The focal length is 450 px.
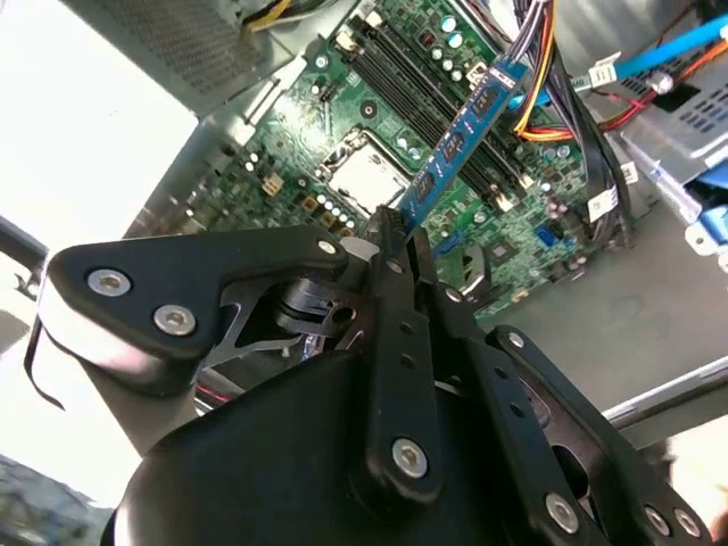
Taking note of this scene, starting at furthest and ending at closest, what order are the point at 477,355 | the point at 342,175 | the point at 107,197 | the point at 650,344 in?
the point at 342,175 → the point at 650,344 → the point at 107,197 → the point at 477,355

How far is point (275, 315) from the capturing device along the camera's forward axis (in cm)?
11.3

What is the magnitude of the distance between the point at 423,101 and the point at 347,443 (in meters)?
0.265

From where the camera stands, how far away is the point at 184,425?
0.064 m

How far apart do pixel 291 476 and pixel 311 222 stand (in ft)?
1.006

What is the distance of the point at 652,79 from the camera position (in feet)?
0.746

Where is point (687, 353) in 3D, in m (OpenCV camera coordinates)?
(0.174, 0.045, 0.239)

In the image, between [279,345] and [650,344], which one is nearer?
[279,345]

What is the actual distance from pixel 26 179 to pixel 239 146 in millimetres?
152

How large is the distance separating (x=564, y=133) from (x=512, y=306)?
16.3cm

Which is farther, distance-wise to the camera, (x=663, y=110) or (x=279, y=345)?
(x=663, y=110)

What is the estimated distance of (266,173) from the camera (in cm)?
34.1

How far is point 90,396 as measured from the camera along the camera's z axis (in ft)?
0.231

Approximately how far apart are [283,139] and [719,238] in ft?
0.857

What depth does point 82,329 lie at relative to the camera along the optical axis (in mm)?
69

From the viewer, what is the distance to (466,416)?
0.090 meters

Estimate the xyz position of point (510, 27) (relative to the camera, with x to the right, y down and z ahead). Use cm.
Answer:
(9.1, -14.9, 27.6)

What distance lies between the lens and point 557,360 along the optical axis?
0.307 m

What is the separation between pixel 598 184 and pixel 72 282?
250 mm

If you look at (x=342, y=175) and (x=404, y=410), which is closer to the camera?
(x=404, y=410)

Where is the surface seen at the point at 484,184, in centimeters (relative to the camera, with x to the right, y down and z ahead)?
(8.6, -6.0, 31.9)

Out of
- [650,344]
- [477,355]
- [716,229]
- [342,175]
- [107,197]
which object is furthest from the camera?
[342,175]

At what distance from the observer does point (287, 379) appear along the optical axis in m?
0.078
